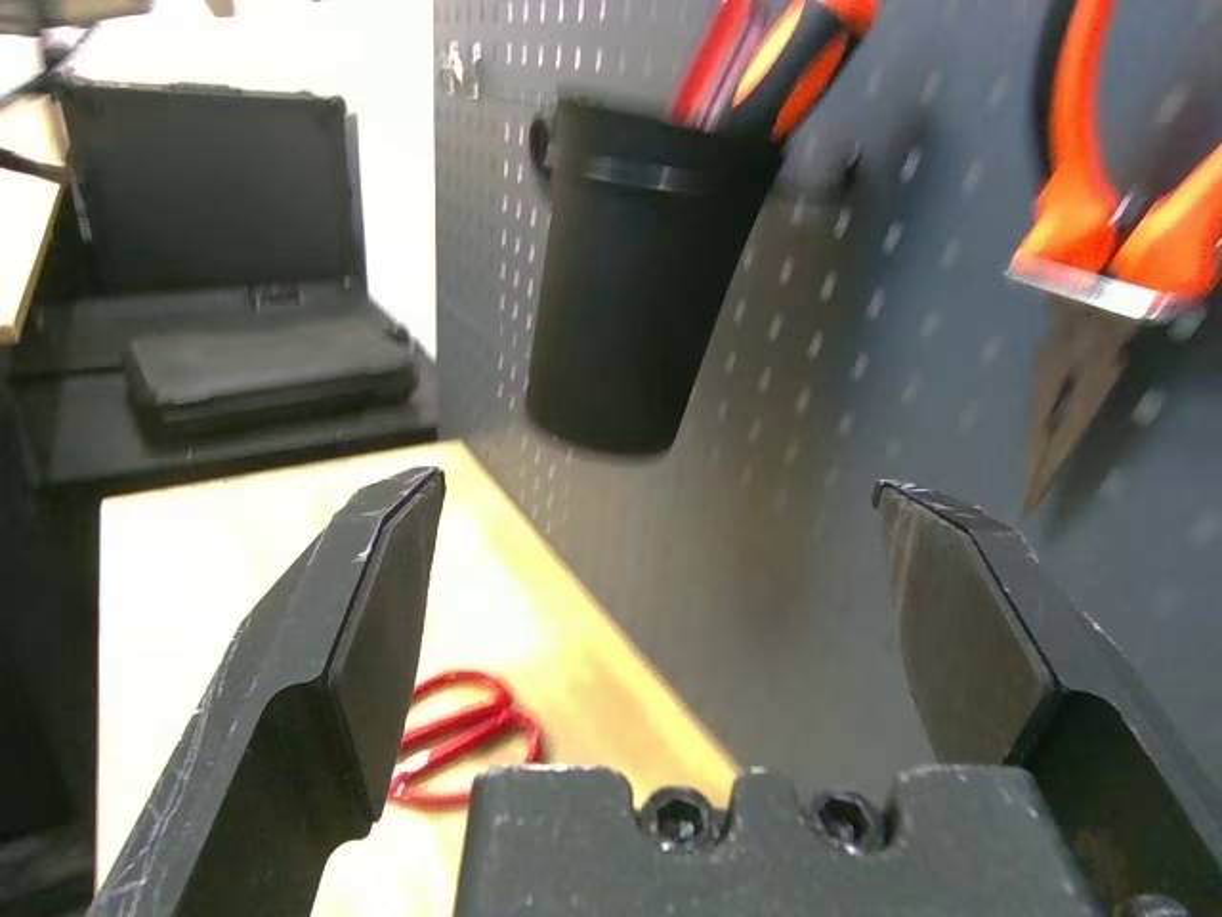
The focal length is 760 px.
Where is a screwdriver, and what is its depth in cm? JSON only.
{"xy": [816, 37], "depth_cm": 22.5}
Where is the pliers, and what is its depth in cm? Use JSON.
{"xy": [1131, 266], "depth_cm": 17.9}
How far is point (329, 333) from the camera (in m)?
1.084
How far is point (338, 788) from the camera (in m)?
0.086
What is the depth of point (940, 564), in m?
0.103
